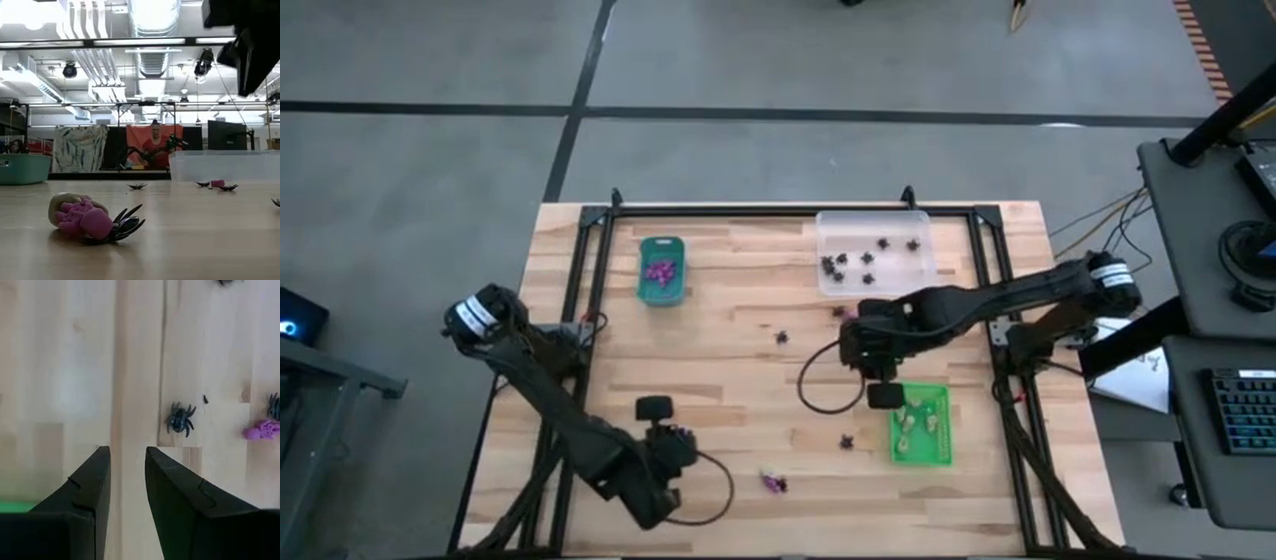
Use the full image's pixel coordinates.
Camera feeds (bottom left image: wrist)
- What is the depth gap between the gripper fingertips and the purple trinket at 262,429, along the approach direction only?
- 11.4 centimeters forward.
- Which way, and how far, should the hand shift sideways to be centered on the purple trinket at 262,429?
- Around 13.1 centimeters right.
